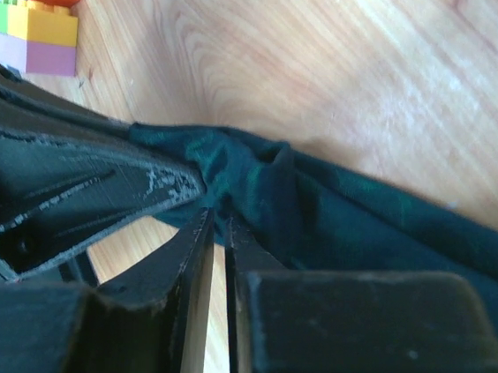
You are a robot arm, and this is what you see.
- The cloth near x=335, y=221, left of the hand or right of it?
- Right
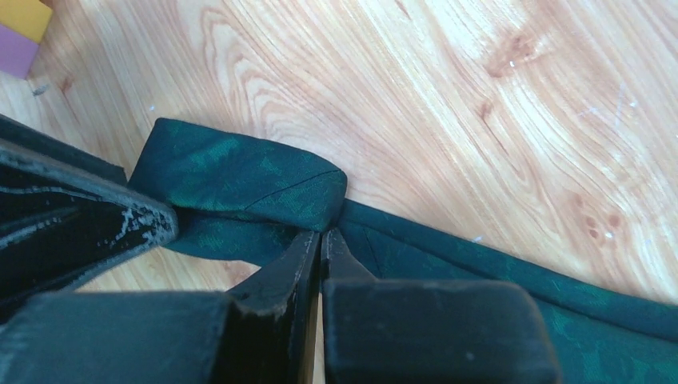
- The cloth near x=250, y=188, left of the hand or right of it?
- Left
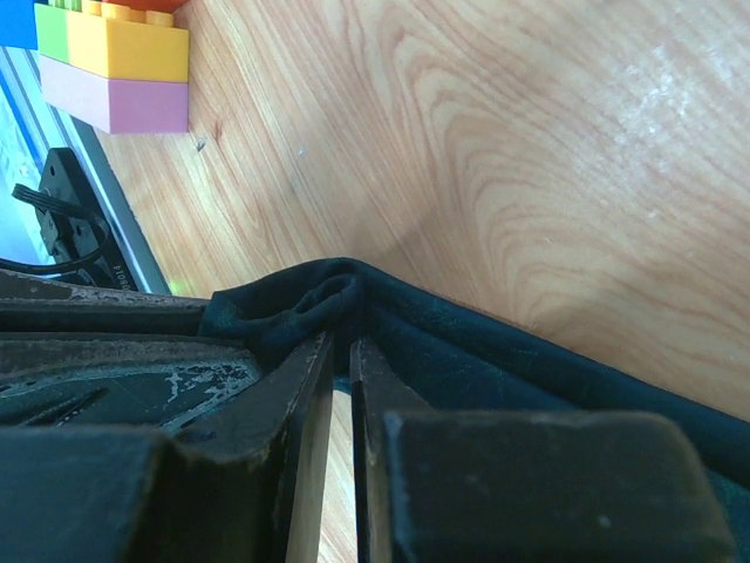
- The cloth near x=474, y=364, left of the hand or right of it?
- Right
